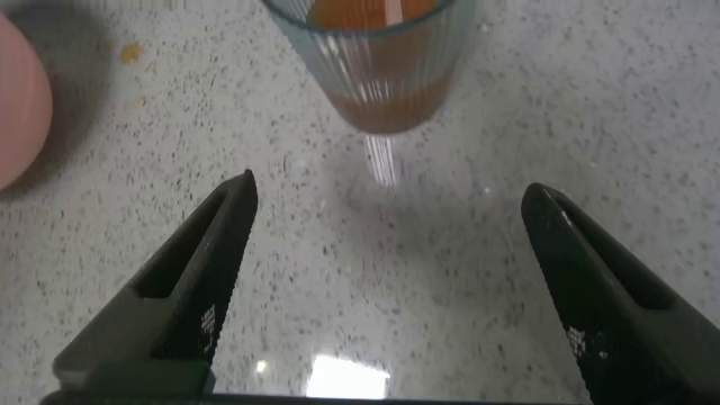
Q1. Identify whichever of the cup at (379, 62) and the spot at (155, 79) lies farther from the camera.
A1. the spot at (155, 79)

